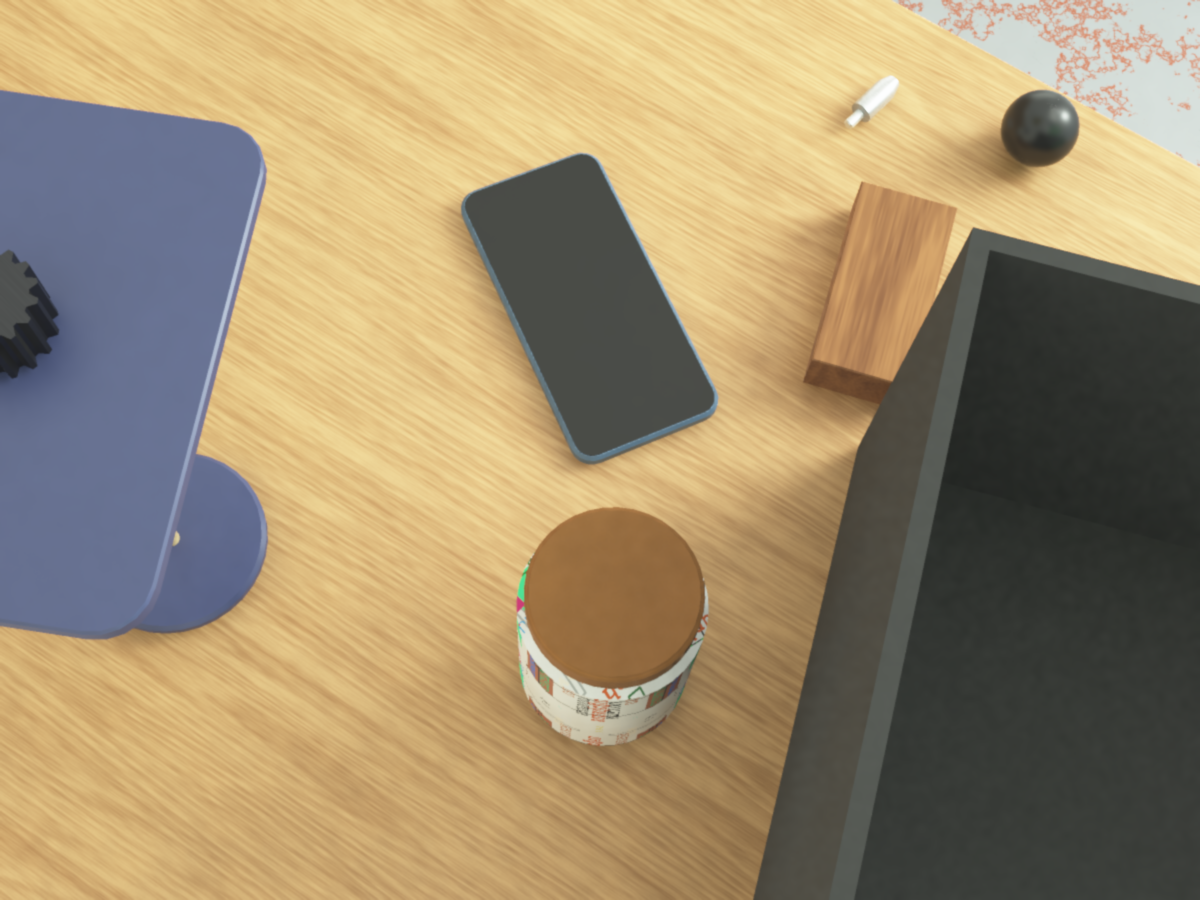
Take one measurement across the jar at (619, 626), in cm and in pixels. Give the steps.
Real span: about 7.5 cm
Edge pixels: (517, 626), (706, 626)
Span in pixels = 706 - 517 = 189 px
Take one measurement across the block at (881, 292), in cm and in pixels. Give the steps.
Real span: about 10.8 cm
Edge pixels: (852, 396), (909, 194)
Span in pixels = sqrt((909 - 852)^2 + (396 - 194)^2) = 210 px
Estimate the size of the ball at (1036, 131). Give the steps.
Real span: about 3.9 cm
Edge pixels: (1011, 156), (1068, 100)
Span in pixels = sqrt((1068 - 1011)^2 + (156 - 100)^2) = 80 px
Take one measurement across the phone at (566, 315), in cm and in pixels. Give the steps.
Real span: about 7.8 cm
Edge pixels: (518, 338), (657, 274)
Span in pixels = sqrt((657 - 518)^2 + (338 - 274)^2) = 153 px
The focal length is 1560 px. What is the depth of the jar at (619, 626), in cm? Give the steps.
Depth = focal length * real span / span in pixels = 1560 * 7.5 / 189 = 61.9 cm
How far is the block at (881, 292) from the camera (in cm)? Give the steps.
Depth = focal length * real span / span in pixels = 1560 * 10.8 / 210 = 80.2 cm
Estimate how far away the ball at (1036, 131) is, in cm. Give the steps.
Depth = focal length * real span / span in pixels = 1560 * 3.9 / 80 = 76.0 cm
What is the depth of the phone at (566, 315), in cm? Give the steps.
Depth = focal length * real span / span in pixels = 1560 * 7.8 / 153 = 79.5 cm
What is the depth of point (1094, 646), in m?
0.732
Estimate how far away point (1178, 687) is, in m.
0.727
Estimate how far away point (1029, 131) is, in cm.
79.7
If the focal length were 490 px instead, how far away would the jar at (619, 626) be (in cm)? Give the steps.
Depth = focal length * real span / span in pixels = 490 * 7.5 / 189 = 19.4 cm
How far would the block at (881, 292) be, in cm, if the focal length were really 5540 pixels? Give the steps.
Depth = focal length * real span / span in pixels = 5540 * 10.8 / 210 = 284.9 cm
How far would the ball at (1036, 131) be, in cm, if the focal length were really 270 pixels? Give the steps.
Depth = focal length * real span / span in pixels = 270 * 3.9 / 80 = 13.2 cm
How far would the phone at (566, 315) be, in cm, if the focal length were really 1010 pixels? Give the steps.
Depth = focal length * real span / span in pixels = 1010 * 7.8 / 153 = 51.5 cm
